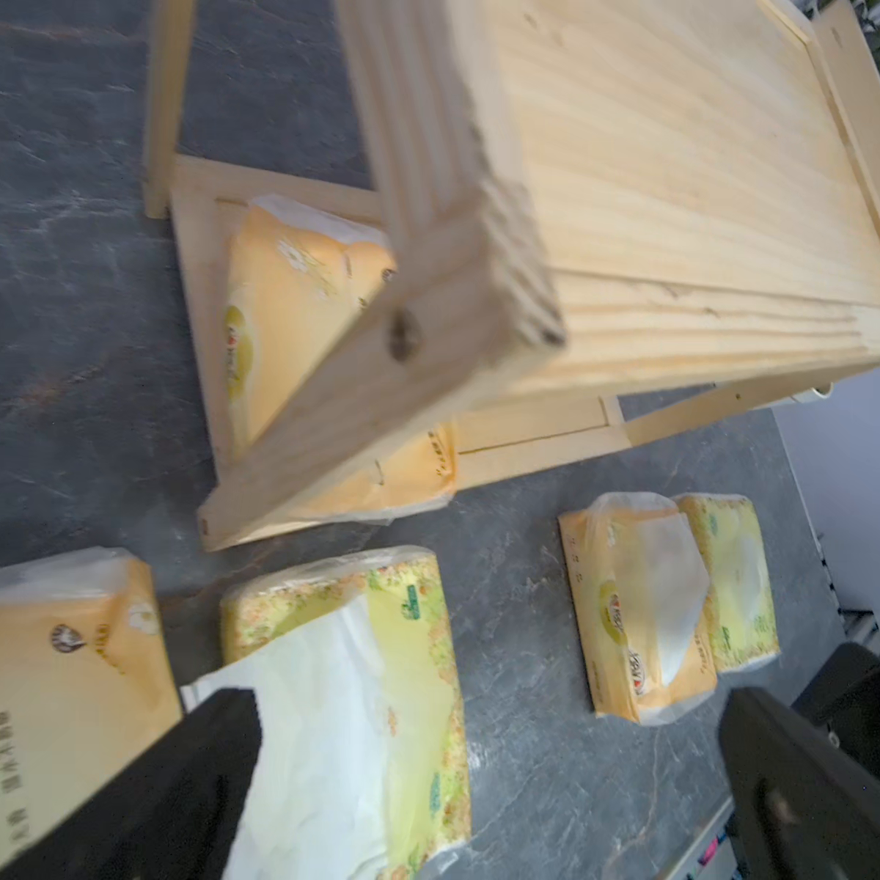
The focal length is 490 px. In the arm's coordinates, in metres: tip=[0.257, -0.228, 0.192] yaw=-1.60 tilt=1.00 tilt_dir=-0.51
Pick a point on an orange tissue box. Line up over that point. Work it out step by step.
Orange tissue box: at (289, 320)
Going straight down, the gripper lands at: (287, 677)
Error right in the image ≈ -0.022 m
Error up in the image ≈ 0.132 m
Image right, in the arm's axes = (cos(yaw), sin(yaw)) = (cos(-1.60), sin(-1.60)) = (-0.029, -1.000)
Image up, in the arm's axes = (-sin(yaw), cos(yaw)) = (1.000, -0.029)
Move = error right × image right + error up × image up = -0.022 × (-0.029, -1.000) + 0.132 × (1.000, -0.029) = (0.133, 0.018) m
Goal = tip + move = (0.257, -0.228) + (0.133, 0.018) = (0.390, -0.210) m
Length of the move = √(0.133² + 0.018²) = 0.134 m
Lined up before moving (within 0.02 m)? 0.134 ≥ 0.02, so no
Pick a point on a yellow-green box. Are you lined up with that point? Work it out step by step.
Yellow-green box: at (735, 578)
Going straight down, the gripper lands at: (287, 677)
Error right in the image ≈ 0.341 m
Error up in the image ≈ 0.053 m
Image right, in the arm's axes = (cos(yaw), sin(yaw)) = (cos(-1.60), sin(-1.60)) = (-0.029, -1.000)
Image up, in the arm's axes = (-sin(yaw), cos(yaw)) = (1.000, -0.029)
Move = error right × image right + error up × image up = 0.341 × (-0.029, -1.000) + 0.053 × (1.000, -0.029) = (0.043, -0.343) m
Goal = tip + move = (0.257, -0.228) + (0.043, -0.343) = (0.300, -0.571) m
Length of the move = √(0.043² + (-0.343)²) = 0.346 m
Lined up (within 0.02 m)? 0.346 ≥ 0.02, so no
